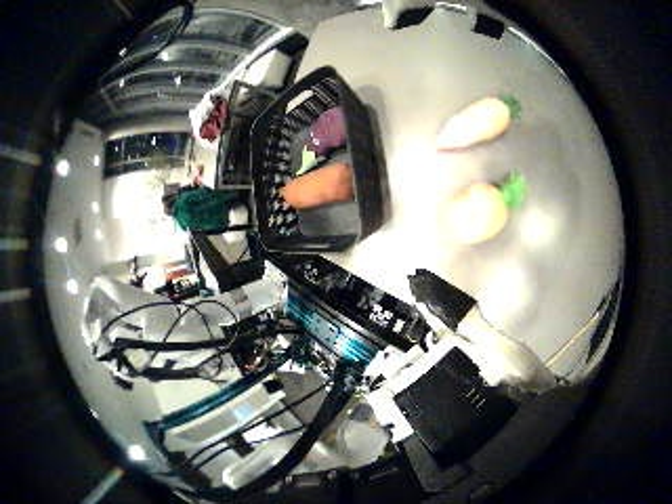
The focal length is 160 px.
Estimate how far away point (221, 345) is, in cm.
27.2
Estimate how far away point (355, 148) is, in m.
0.220
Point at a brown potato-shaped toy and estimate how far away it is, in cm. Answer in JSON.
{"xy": [322, 185], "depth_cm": 31.4}
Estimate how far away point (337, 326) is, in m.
0.408
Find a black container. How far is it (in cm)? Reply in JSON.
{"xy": [362, 152], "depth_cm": 24.1}
